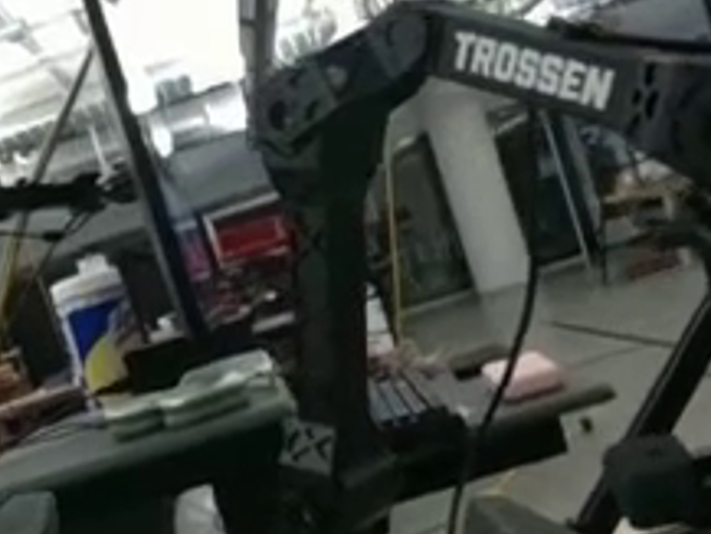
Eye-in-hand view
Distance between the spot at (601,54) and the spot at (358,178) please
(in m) 0.17 m
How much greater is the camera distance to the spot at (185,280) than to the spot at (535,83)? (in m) 0.76 m
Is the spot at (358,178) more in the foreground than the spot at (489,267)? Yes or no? Yes
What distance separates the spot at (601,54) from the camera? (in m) 0.56 m
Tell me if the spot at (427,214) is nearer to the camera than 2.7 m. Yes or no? No
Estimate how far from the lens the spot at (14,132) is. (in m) 4.13 m
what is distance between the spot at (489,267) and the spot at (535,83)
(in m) 3.54 m
